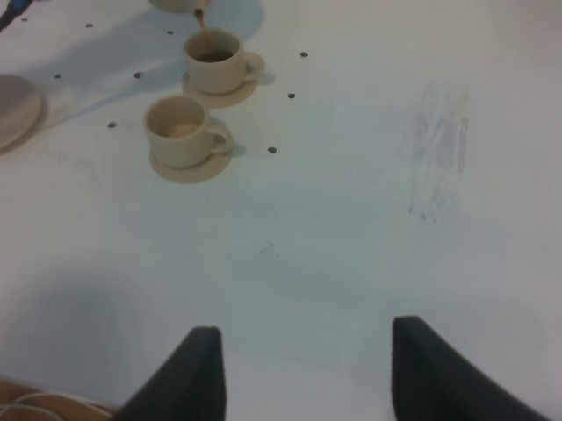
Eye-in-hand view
fingertip distance (the handle at (250, 57)) = 17 inches.
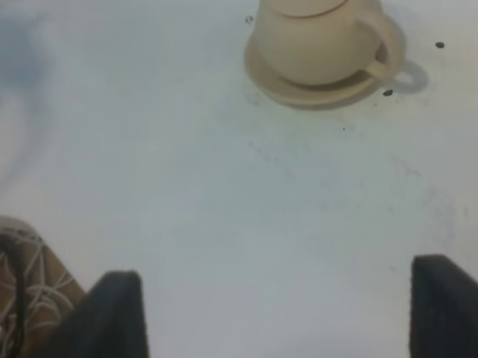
fingertip distance (the teapot at (322, 29)) = 13 inches.
